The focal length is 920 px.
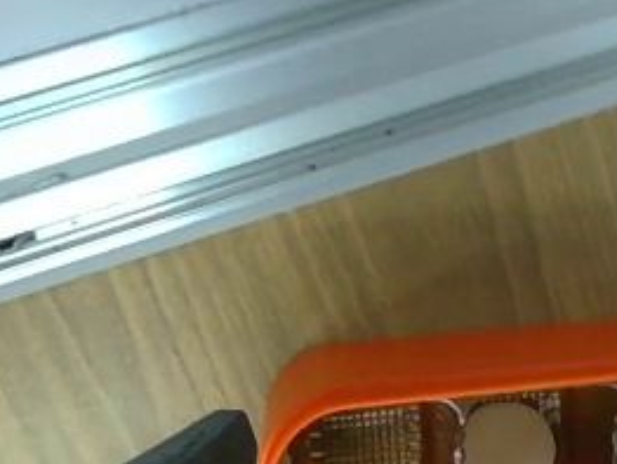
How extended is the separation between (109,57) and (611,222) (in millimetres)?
147

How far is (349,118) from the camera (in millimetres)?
263

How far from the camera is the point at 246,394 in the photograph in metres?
0.27

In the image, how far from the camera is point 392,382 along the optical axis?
216mm

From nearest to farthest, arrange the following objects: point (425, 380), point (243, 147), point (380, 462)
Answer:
point (425, 380) < point (380, 462) < point (243, 147)

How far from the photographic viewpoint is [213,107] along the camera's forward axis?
0.27 metres

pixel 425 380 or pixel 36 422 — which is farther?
pixel 36 422

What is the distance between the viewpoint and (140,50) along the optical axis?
0.867 ft

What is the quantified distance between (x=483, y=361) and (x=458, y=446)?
2.4 cm

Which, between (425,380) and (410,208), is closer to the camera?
(425,380)

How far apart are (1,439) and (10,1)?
115 millimetres

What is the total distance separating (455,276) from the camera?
10.43 inches

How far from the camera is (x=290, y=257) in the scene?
0.867 feet

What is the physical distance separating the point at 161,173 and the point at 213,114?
0.071ft

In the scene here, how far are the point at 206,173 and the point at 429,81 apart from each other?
67 mm

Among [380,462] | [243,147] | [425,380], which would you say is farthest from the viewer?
[243,147]

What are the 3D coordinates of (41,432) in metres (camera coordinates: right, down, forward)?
(-0.072, 0.056, 0.266)

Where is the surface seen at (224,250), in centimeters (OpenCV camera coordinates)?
(-2.2, 0.6, 26.4)

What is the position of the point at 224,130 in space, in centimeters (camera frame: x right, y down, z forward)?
(-2.2, -2.7, 26.6)

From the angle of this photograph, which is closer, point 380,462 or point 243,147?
point 380,462

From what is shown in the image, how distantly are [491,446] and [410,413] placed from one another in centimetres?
2.8

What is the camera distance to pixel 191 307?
10.42 inches

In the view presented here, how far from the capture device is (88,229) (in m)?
0.27
